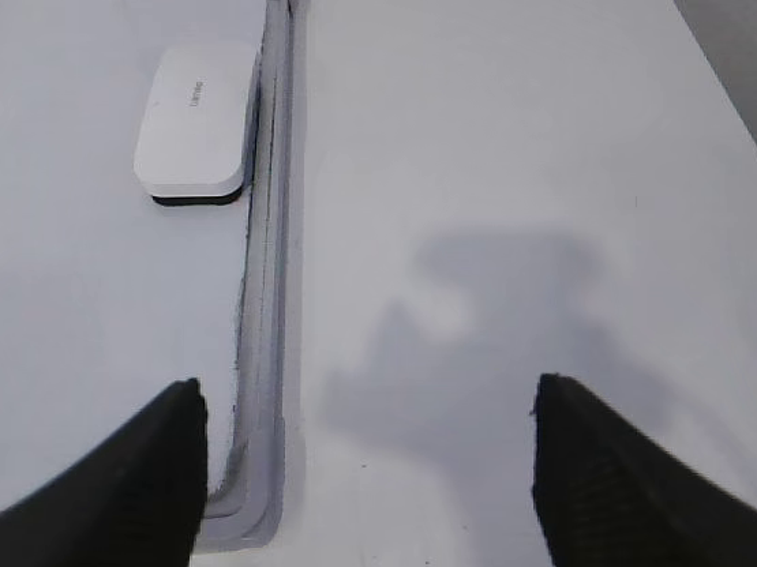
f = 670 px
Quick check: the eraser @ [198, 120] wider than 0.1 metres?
No
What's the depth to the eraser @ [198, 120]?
399 millimetres
